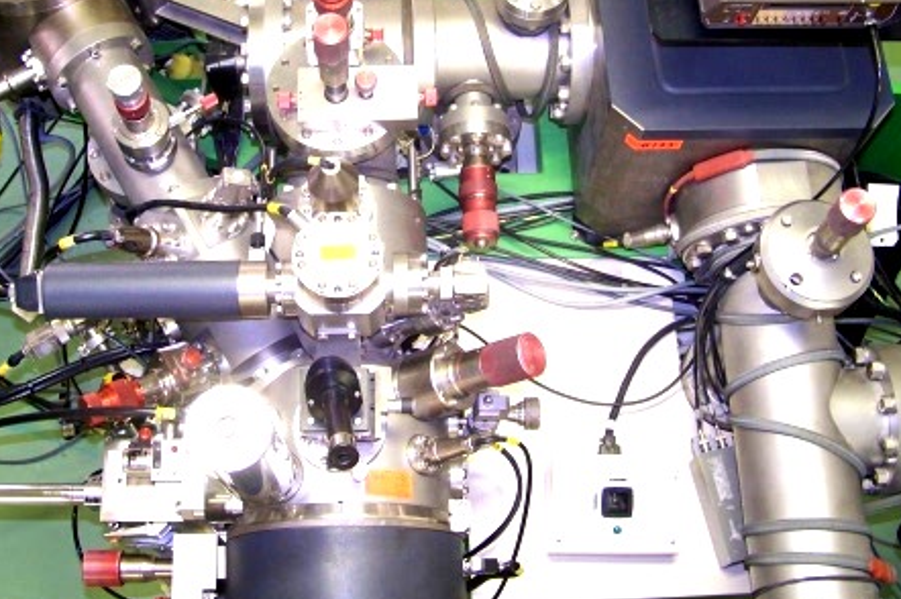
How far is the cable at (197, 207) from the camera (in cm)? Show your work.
Opposite edges: (123, 210), (267, 204)
Real size ≈ 20.3 cm
Apparent size = √((267 - 123)² + (210 - 204)²) = 144 px
Focal length ≈ 1140 px
Depth = focal length × real size / apparent size = 1140 × 20.3 / 144 = 160.7 cm
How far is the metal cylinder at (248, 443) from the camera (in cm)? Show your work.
Opposite edges: (207, 389), (282, 502)
Real size ≈ 16.6 cm
Apparent size = √((282 - 207)² + (502 - 389)²) = 136 px
Depth = focal length × real size / apparent size = 1140 × 16.6 / 136 = 139.1 cm
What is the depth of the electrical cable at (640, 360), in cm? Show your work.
Opposite edges: (686, 316), (607, 419)
Real size ≈ 20.1 cm
Apparent size = √((686 - 607)² + (419 - 316)²) = 130 px
Depth = focal length × real size / apparent size = 1140 × 20.1 / 130 = 176.3 cm
